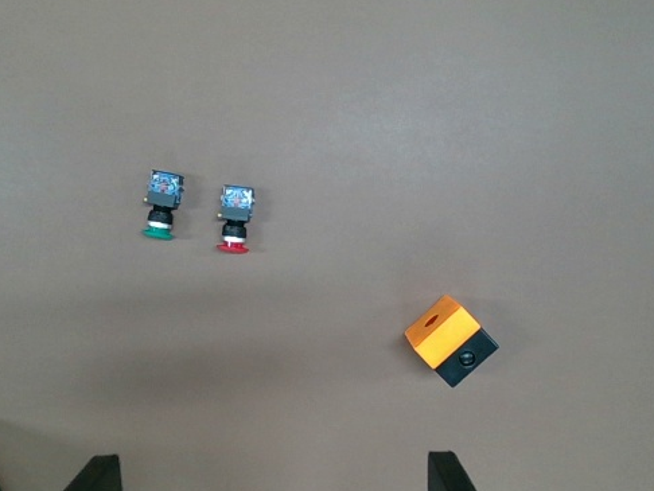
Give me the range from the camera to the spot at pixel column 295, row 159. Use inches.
25.0 inches

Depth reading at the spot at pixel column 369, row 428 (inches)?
26.4 inches

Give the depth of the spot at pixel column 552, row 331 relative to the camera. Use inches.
26.1 inches

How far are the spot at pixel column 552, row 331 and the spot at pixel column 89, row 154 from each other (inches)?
24.3 inches

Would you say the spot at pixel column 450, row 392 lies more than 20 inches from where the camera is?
yes

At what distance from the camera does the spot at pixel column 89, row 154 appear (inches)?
24.8 inches

